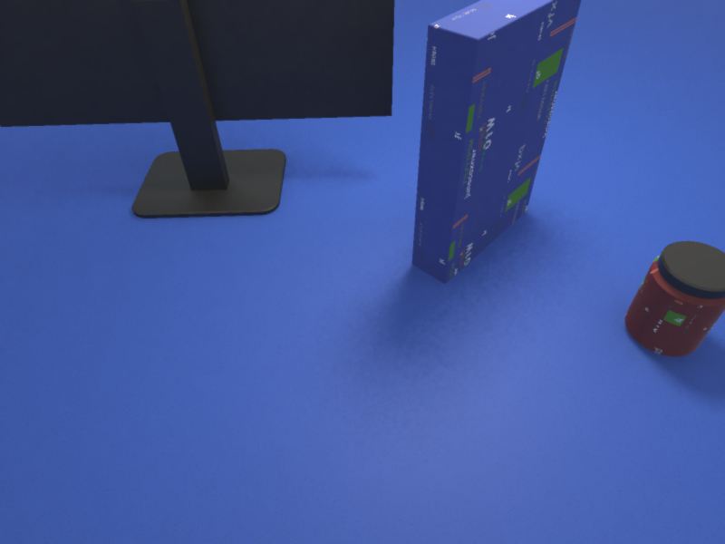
Please determine whether the spot at pixel (138, 387) is closer to the camera than the monitor seen at (197, 82). yep
Report the point-to-point distance between the box seen at (484, 123) and the monitor seen at (197, 82). [cm] 38.2
From this vantage point, how far off is the spot at pixel (488, 205)? [cm] 64.0
What's the depth to the box seen at (484, 123)? [cm] 52.6
